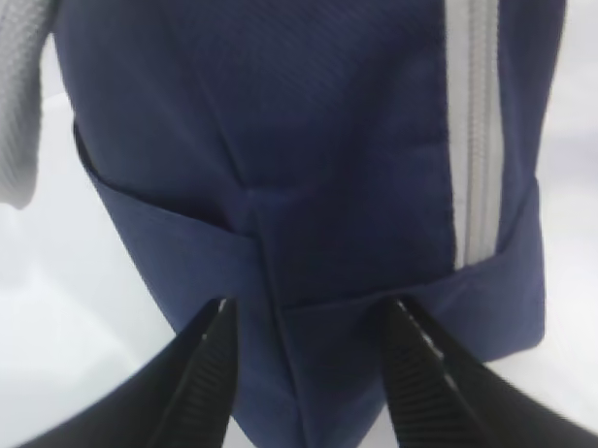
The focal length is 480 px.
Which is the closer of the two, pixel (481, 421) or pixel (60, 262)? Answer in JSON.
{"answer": "pixel (481, 421)"}
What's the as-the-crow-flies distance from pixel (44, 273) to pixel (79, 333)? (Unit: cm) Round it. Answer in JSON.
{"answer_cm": 6}
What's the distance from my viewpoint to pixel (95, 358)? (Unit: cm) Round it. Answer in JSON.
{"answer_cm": 25}
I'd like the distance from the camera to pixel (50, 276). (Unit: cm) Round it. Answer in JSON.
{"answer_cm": 30}
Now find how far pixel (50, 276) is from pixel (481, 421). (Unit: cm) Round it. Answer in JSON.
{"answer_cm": 29}
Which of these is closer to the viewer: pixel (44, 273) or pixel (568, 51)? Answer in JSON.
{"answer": "pixel (44, 273)"}
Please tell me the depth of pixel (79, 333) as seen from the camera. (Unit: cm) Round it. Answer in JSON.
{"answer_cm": 27}
